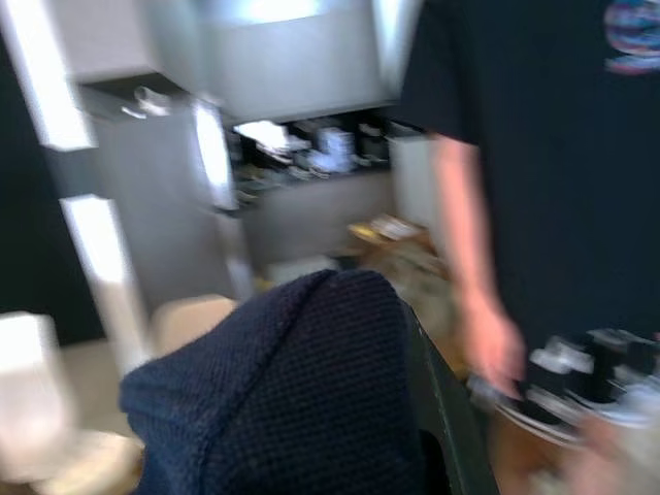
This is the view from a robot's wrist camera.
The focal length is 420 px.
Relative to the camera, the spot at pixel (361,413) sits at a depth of 6.0 cm.
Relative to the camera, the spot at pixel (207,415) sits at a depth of 5.8 cm.
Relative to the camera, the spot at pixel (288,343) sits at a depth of 6.4 cm.
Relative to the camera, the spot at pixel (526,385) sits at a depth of 71.0 cm.
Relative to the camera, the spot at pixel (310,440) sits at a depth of 5.8 cm.
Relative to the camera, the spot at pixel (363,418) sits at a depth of 6.0 cm.
